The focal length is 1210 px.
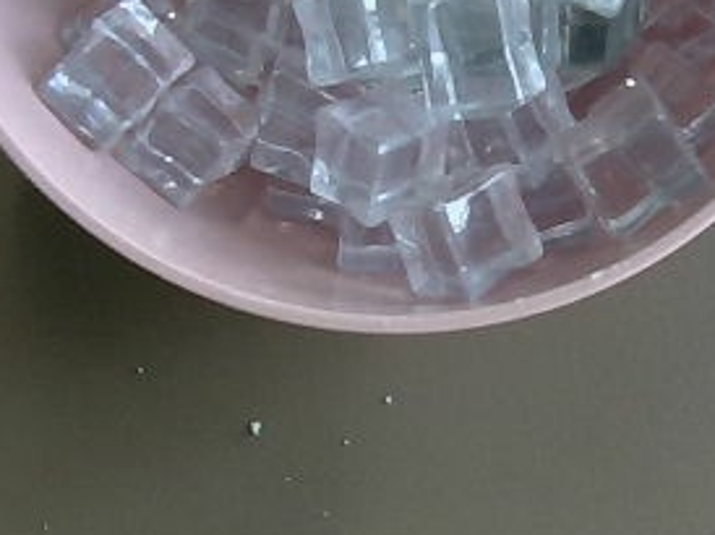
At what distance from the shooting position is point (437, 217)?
0.251 meters

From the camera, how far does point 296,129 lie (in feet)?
0.903

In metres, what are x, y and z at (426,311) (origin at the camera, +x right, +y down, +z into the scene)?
(0.014, 0.009, 0.238)

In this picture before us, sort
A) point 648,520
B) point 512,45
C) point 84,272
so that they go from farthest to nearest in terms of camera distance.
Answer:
point 84,272 → point 648,520 → point 512,45

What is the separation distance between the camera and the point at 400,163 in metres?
0.253

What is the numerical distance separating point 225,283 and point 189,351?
10.0 cm

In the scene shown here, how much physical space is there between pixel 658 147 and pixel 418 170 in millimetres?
50

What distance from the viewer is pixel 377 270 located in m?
0.278

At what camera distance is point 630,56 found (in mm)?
263

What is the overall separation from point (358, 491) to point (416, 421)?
0.98 inches

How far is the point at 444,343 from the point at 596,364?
4.2 centimetres

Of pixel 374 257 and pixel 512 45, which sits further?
pixel 374 257

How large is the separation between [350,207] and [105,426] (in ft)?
0.387

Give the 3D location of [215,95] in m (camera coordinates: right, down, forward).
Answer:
(-0.032, -0.039, 0.282)

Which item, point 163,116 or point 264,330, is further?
point 264,330

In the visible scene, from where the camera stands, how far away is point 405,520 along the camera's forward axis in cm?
32.8

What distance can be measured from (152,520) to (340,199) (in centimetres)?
12.4

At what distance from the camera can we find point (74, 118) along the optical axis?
27.1 centimetres

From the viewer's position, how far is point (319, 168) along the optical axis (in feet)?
0.865

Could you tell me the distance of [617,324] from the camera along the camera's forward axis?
0.324 m

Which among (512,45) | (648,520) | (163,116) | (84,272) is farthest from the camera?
(84,272)

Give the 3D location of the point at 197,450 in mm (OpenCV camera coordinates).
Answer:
(-44, 50, 335)

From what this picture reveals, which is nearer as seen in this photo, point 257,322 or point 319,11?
point 319,11
